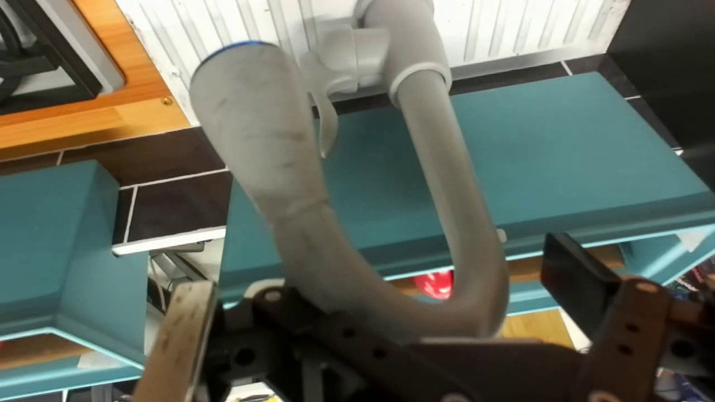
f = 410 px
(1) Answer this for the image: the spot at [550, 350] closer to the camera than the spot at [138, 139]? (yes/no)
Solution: yes
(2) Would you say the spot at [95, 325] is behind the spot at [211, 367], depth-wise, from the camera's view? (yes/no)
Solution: yes
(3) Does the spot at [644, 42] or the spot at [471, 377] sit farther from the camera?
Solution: the spot at [644, 42]
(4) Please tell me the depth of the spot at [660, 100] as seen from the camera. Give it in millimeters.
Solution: around 260 millimetres
